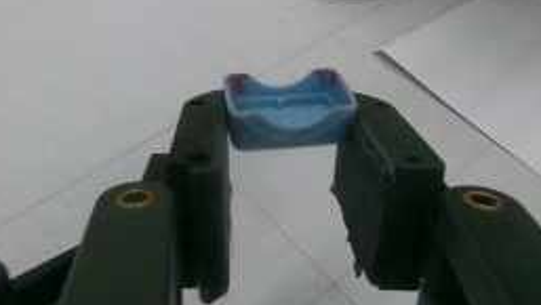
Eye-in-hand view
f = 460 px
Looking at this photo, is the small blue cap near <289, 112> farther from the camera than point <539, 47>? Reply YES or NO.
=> NO.
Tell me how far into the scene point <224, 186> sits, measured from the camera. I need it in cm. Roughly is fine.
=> 8
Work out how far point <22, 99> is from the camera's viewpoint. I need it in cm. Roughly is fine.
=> 19
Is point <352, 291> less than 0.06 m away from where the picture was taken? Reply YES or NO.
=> NO.
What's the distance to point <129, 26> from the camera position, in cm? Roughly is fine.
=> 22
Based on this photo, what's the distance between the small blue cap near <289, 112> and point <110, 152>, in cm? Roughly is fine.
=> 10
